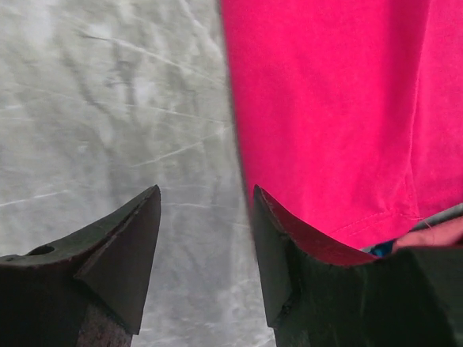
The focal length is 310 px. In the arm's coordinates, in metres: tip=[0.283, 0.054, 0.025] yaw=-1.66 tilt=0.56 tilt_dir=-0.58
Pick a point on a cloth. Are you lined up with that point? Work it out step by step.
Cloth: at (346, 54)
Spot straight below the gripper: (197, 179)
Gap right in the picture ~ 0.076 m
Gap up in the picture ~ 0.062 m
Picture right, in the arm's axes = (cos(yaw), sin(yaw)) = (cos(-1.66), sin(-1.66)) = (-0.089, -0.996)
Picture up, in the arm's axes = (-sin(yaw), cos(yaw)) = (0.996, -0.089)
Move = gap right * picture right + gap up * picture up = 0.076 * (-0.089, -0.996) + 0.062 * (0.996, -0.089) = (0.055, -0.081) m
New position = tip + move = (0.283, 0.054) + (0.055, -0.081) = (0.338, -0.027) m
Distance to move = sqrt(0.055**2 + (-0.081)**2) = 0.098 m
Lined up (within 0.02 m)? 0.098 >= 0.02, so no
